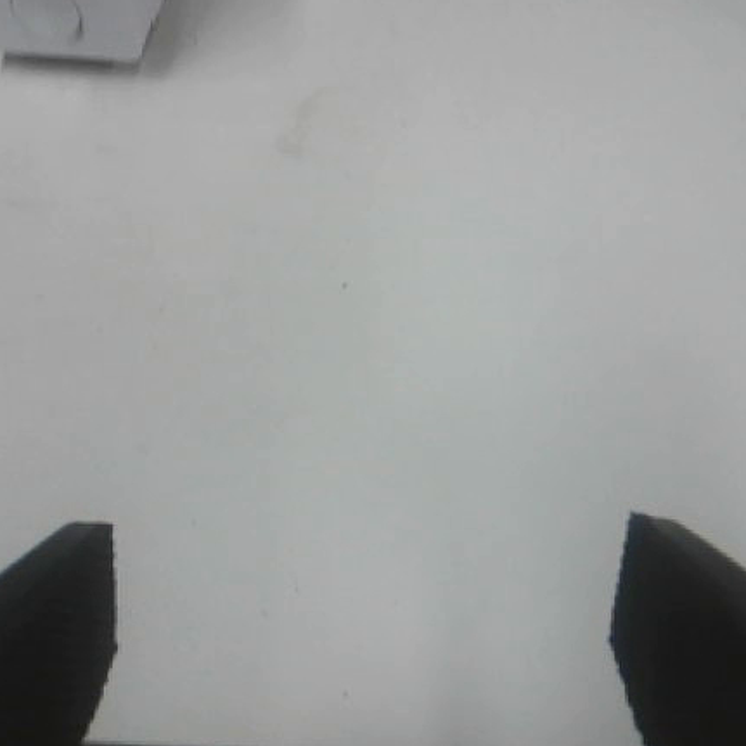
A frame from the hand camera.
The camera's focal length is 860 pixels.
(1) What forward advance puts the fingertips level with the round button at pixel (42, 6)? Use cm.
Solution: 39.4 cm
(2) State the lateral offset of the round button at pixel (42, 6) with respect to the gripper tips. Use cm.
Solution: 16.2 cm left
